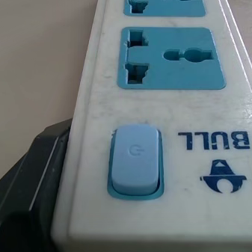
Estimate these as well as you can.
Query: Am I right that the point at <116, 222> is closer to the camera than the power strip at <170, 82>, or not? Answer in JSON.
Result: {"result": true}
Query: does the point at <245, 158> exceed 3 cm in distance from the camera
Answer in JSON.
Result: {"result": true}
